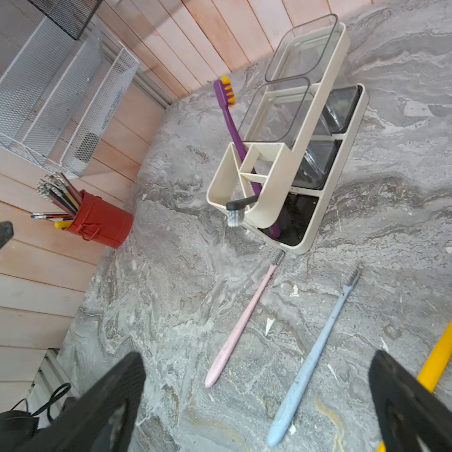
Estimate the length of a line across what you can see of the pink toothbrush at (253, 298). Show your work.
True span ~ 18.8 cm
Edges: (206, 387), (280, 250)
Span in the image = sqrt((280 - 206)**2 + (387 - 250)**2) = 156 px
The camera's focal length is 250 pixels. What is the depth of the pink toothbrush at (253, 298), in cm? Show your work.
Depth = focal length * true span / span in the image = 250 * 18.8 / 156 = 30.1 cm
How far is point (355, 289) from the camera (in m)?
0.27
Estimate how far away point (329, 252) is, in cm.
29.9
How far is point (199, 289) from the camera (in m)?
0.41
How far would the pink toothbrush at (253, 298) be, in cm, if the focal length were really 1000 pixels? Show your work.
Depth = focal length * true span / span in the image = 1000 * 18.8 / 156 = 120.5 cm
